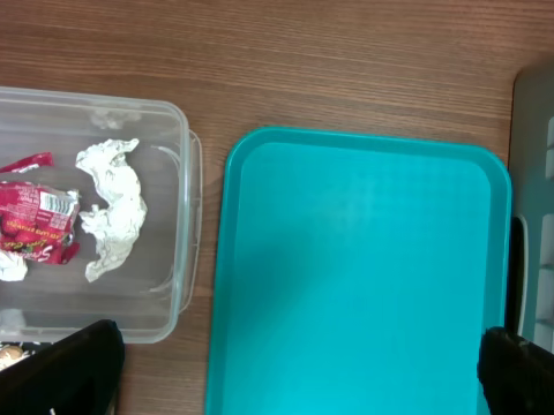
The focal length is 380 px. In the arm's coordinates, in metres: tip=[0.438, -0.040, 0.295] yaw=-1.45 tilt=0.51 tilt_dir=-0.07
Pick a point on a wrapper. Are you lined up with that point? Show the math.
Wrapper: at (2, 208)
Spot straight below the gripper: (271, 253)
Offset right in the picture ≈ -0.251 m
Offset up in the picture ≈ 0.043 m
Picture right, in the arm's axes = (cos(yaw), sin(yaw)) = (cos(-1.45), sin(-1.45)) = (0.121, -0.993)
Picture up, in the arm's axes = (-sin(yaw), cos(yaw)) = (0.993, 0.121)
Move = offset right × picture right + offset up × picture up = -0.251 × (0.121, -0.993) + 0.043 × (0.993, 0.121) = (0.012, 0.254) m
Target = tip + move = (0.438, -0.040) + (0.012, 0.254) = (0.450, 0.214) m
Distance to move = √(0.012² + 0.254²) = 0.254 m
Lined up (within 0.02 m)? 0.254 ≥ 0.02, so no
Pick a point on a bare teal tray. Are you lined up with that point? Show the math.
Bare teal tray: at (360, 254)
Spot straight below the gripper: (271, 253)
Offset right in the picture ≈ 0.095 m
Offset up in the picture ≈ 0.000 m
Picture right, in the arm's axes = (cos(yaw), sin(yaw)) = (cos(-1.45), sin(-1.45)) = (0.121, -0.993)
Picture up, in the arm's axes = (-sin(yaw), cos(yaw)) = (0.993, 0.121)
Move = offset right × picture right + offset up × picture up = 0.095 × (0.121, -0.993) + 0.000 × (0.993, 0.121) = (0.011, -0.094) m
Target = tip + move = (0.438, -0.040) + (0.011, -0.094) = (0.449, -0.134) m
Distance to move = √(0.011² + (-0.094)²) = 0.095 m
Lined up (within 0.02 m)? 0.095 ≥ 0.02, so no
